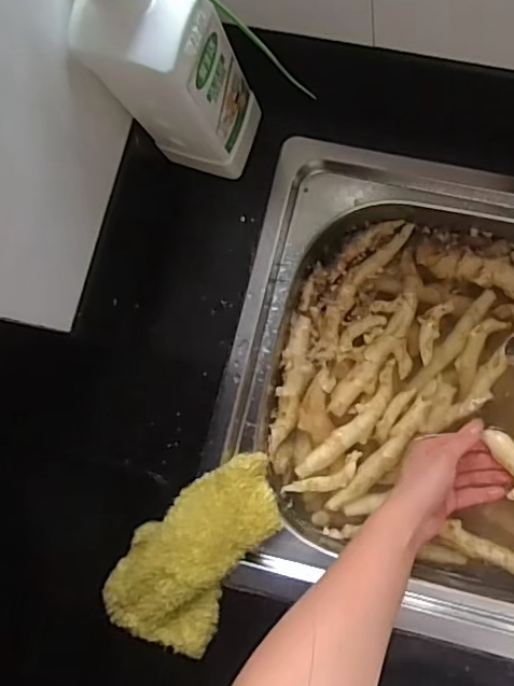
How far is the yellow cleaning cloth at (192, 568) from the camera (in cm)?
51.7
